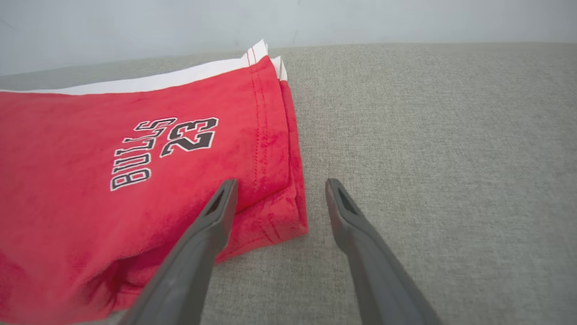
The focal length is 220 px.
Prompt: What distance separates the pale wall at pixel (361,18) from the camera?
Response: 321 mm

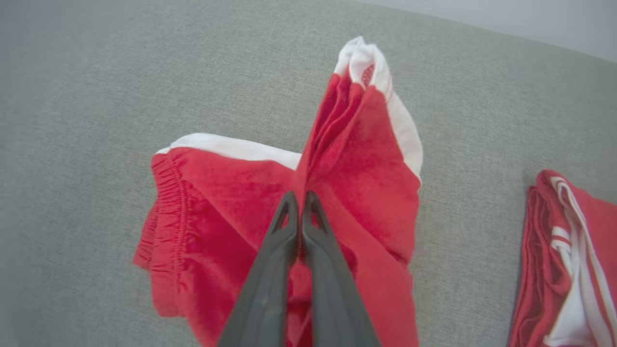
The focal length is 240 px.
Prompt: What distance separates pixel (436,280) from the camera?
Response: 174 mm

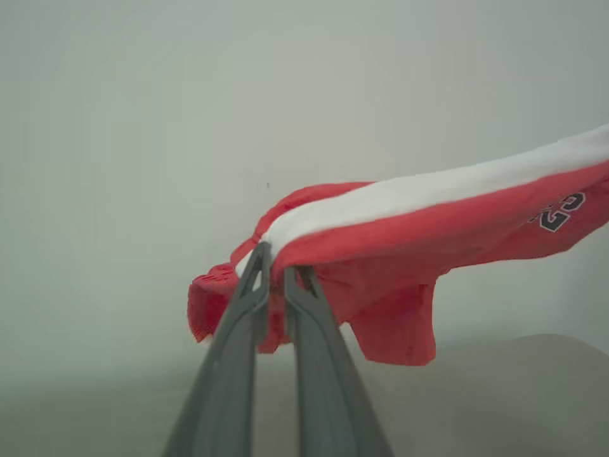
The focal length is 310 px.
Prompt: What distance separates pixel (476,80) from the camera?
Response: 471 mm

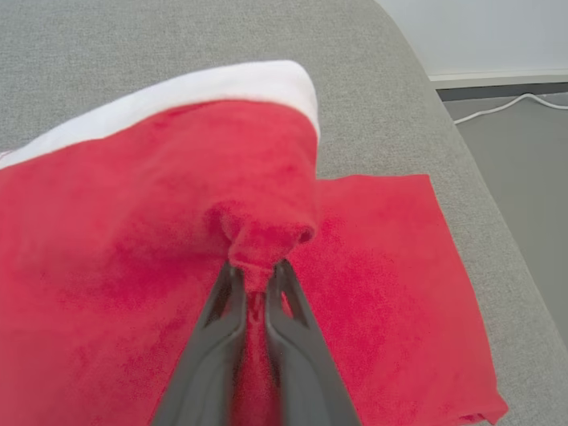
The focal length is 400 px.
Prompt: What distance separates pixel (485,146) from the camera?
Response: 736 mm

